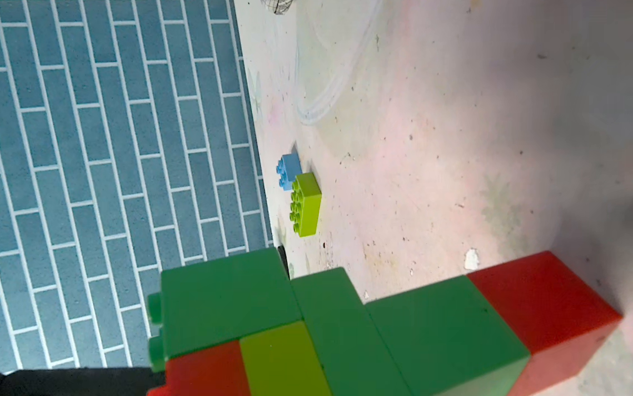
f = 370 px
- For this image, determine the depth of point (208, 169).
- about 76.4 cm
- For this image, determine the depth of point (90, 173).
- about 70.4 cm
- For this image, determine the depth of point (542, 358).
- about 10.6 cm
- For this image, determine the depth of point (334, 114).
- about 32.4 cm
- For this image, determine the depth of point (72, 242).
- about 69.3 cm
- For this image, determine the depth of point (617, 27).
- about 10.8 cm
